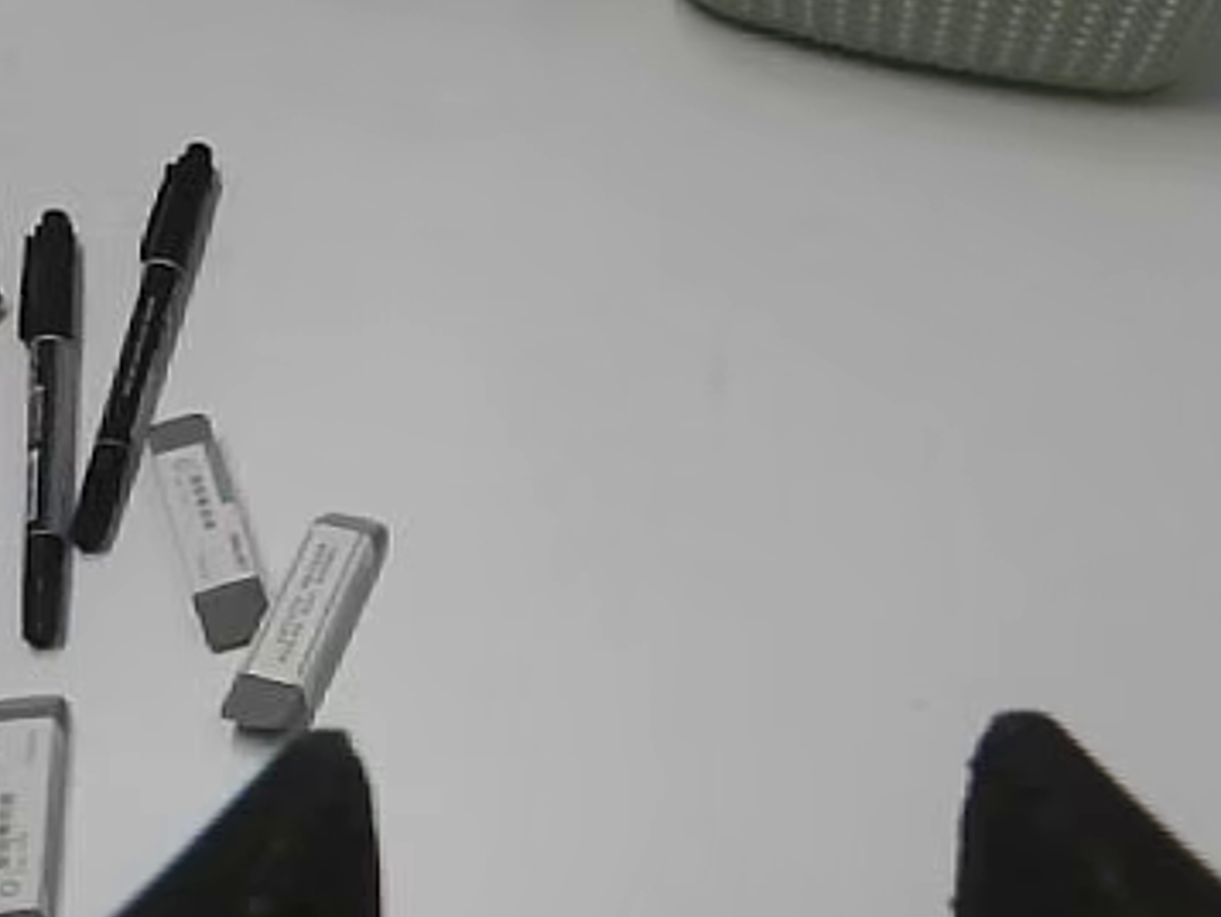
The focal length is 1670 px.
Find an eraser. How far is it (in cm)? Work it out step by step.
Position in the image: (306, 614)
Opposite edges: (271, 608), (348, 645)
Size in the image = sqrt((348 - 271)**2 + (645 - 608)**2) = 85 px
Actual size ~ 1.9 cm
Depth = focal length * actual size / size in the image = 1670 * 1.9 / 85 = 37.3 cm
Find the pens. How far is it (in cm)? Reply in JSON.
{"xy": [145, 330], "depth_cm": 41.8}
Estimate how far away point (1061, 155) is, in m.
0.481
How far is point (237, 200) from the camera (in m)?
0.458
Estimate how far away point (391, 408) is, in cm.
41.5
